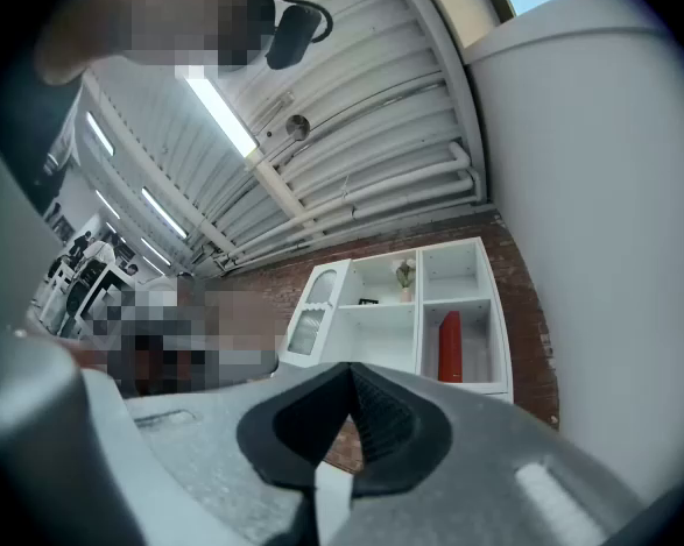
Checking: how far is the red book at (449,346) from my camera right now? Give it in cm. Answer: ~53.1 centimeters
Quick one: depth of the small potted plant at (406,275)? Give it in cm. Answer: ~85.9 centimeters
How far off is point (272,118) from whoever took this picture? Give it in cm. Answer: ~136.3 centimeters
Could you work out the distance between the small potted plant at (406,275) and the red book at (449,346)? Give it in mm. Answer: ~414 millimeters
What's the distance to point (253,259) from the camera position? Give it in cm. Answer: ~269.7 centimeters
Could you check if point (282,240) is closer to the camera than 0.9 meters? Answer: nope
